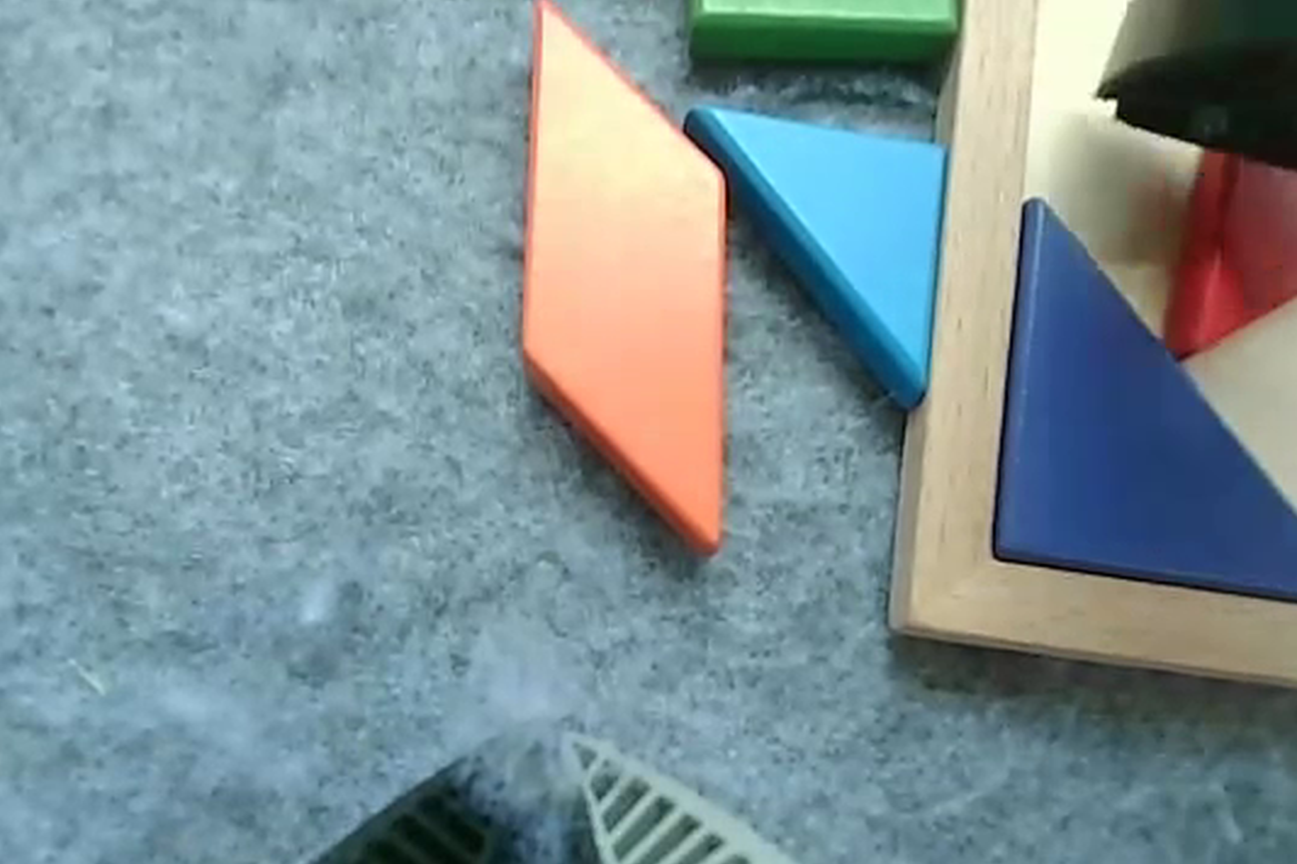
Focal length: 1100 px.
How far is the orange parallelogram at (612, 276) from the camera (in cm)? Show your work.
True size ≈ 2.4 cm
Edge pixels: (526, 276), (723, 276)
Size in pixels = 723 - 526 = 197 px
Distance from the camera = focal length × true size / size in pixels = 1100 × 2.4 / 197 = 13.4 cm
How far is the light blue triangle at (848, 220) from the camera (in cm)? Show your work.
True size ≈ 2.5 cm
Edge pixels: (791, 267), (940, 146)
Size in pixels = √((940 - 791)² + (267 - 146)²) = 192 px
Distance from the camera = focal length × true size / size in pixels = 1100 × 2.5 / 192 = 14.3 cm
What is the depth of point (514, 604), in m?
0.14
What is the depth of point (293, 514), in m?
0.14
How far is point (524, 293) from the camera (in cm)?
13.6
